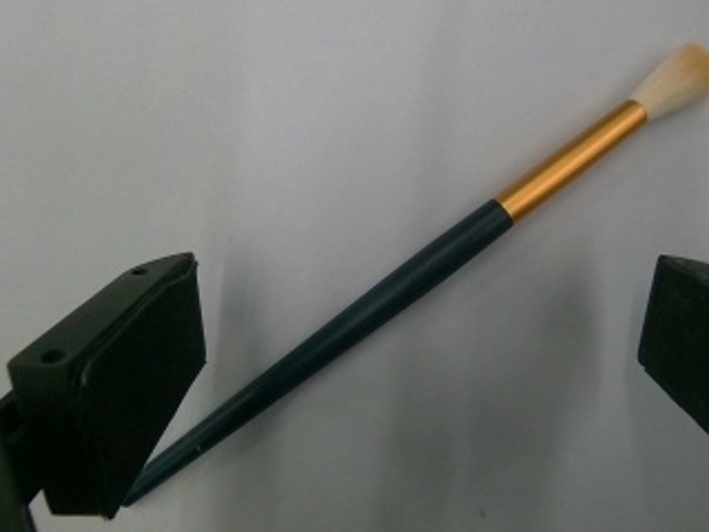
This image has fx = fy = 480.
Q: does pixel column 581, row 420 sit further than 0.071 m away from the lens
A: Yes
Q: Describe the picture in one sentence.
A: A brush with a dark handle, a gold-coloured ferrule and pale bristles lies diagonally on a plain light surface between two black gripper fingers.
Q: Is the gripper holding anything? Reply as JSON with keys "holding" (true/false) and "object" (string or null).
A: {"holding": false, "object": null}
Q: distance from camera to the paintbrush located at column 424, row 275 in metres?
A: 0.102 m
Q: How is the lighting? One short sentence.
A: The lighting is soft and somewhat dim, with faint shadows on the surface.
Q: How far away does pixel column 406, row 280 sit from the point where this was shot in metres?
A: 0.102 m
